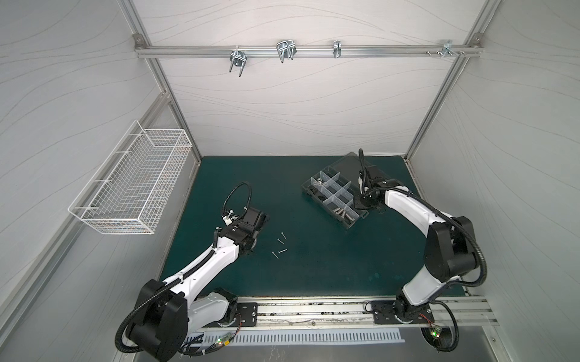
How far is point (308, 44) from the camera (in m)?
0.83
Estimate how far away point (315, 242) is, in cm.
91.9
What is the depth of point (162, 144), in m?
0.83
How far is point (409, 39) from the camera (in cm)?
82.2
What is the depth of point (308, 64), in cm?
88.7
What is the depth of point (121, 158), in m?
0.68
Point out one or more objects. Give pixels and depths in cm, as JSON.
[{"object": "right base cable loop", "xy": [440, 337], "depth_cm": 73.3}, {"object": "white wire basket", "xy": [131, 193], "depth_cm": 69.7}, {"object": "horizontal aluminium top rail", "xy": [276, 51], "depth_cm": 69.1}, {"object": "right metal bracket with bolts", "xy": [447, 49], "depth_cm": 78.6}, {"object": "small metal bracket", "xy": [337, 52], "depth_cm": 80.3}]
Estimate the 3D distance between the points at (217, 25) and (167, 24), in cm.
18.1
